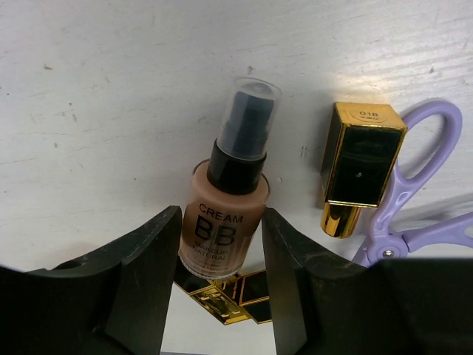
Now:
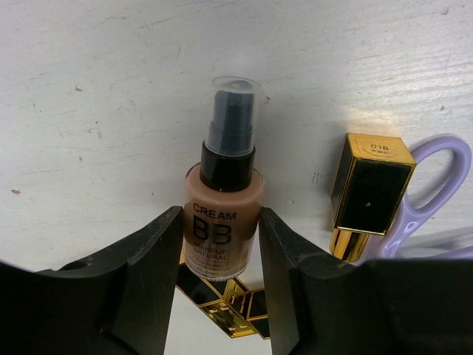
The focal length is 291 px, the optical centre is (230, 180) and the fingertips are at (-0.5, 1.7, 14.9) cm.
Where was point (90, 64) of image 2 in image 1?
[59, 39]
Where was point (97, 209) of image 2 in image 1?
[78, 199]
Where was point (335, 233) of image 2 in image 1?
[326, 208]
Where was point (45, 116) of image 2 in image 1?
[13, 99]
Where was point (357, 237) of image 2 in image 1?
[349, 211]
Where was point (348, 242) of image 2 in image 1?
[340, 218]
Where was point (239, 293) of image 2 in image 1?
[230, 279]
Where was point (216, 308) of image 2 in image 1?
[208, 294]
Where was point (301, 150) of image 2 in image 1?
[288, 123]
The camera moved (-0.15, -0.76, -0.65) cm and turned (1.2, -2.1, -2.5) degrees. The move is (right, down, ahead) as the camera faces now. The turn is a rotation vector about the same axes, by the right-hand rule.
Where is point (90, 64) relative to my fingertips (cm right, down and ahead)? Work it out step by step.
In image 1: (59, 39)
Lens distortion: small
Without the rotation = (59, 39) rotated by (-1.2, 2.1, 2.5) degrees = (81, 42)
Shift in y = 42 - 64 = -22 px
Pixels from centre = 42 - 180 = -138 px
Depth = (focal length * move down - pixels from centre * move ahead) / shift = (291 * (-0.76) - (-138) * (-0.65)) / (-22) = (-221.16 - 89.7) / (-22) = -310.86 / (-22) = 14.1 cm
Right of the camera = (x - centre x) * depth / focal length = (90 - 230) * 14.1 / 291 = -6.8 cm
Down from the camera = (y - centre y) * depth / focal length = (64 - 180) * 14.1 / 291 = -5.6 cm
From the fingertips = (right, down, depth) - fingertips = (-6.8, -5.6, 14.1) - (-0.5, 1.7, 14.9) = (-6.3, -7.3, -0.8) cm
Is that point where the fingertips would close? no
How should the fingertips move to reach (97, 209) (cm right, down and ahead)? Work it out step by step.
In image 1: (78, 199)
Lens distortion: small
Without the rotation = (78, 199) rotated by (-1.2, 2.1, 2.5) degrees = (90, 198)
Shift in y = 198 - 209 = -11 px
Pixels from centre = 198 - 180 = 18 px
Depth = (focal length * move down - pixels from centre * move ahead) / shift = (291 * (-0.76) - 18 * (-0.65)) / (-11) = (-221.16 - (-11.7)) / (-11) = -209.46 / (-11) = 19.0 cm
Right of the camera = (x - centre x) * depth / focal length = (97 - 230) * 19.0 / 291 = -8.7 cm
Down from the camera = (y - centre y) * depth / focal length = (209 - 180) * 19.0 / 291 = 1.9 cm
From the fingertips = (right, down, depth) - fingertips = (-8.7, 1.9, 19.0) - (-0.5, 1.7, 14.9) = (-8.2, 0.2, 4.1) cm
Is that point where the fingertips would close? no
